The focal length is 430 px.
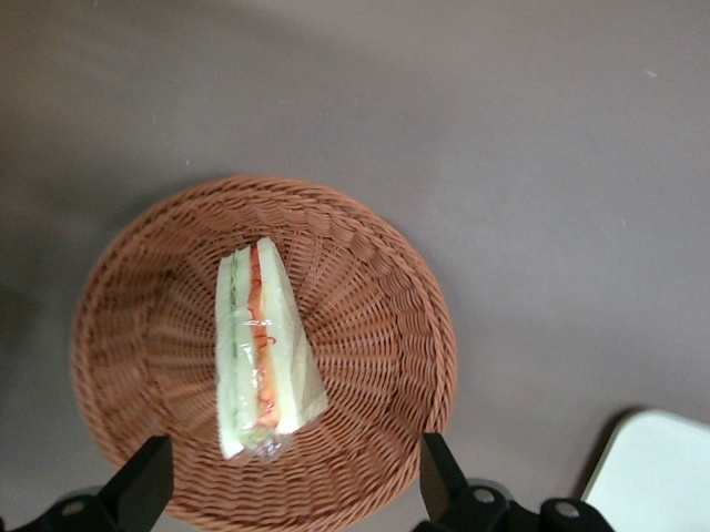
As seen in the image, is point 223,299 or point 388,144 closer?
point 223,299

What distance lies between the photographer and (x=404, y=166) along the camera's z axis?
357mm

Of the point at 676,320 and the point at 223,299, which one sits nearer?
the point at 223,299

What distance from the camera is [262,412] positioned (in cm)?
25.8

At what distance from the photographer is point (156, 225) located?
0.30 metres

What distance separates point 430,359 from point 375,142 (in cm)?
18.1

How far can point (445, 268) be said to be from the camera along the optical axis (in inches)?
14.60

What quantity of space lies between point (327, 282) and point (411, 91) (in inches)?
6.67

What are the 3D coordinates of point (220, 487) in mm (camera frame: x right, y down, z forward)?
(-118, 185, 367)

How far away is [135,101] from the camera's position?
13.63 inches

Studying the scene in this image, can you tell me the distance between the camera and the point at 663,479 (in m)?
0.40

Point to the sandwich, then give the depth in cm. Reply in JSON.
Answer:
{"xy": [261, 344], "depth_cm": 28.1}

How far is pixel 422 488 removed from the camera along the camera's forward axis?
137mm

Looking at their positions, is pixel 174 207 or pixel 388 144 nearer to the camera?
pixel 174 207

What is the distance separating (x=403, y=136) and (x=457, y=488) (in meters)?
0.30

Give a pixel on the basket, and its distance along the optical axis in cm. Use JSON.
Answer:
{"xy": [372, 299], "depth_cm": 36.1}

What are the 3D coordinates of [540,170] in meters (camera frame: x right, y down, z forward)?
(0.153, -0.085, 0.360)

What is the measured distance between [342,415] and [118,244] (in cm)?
22.5

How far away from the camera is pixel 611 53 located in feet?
1.14
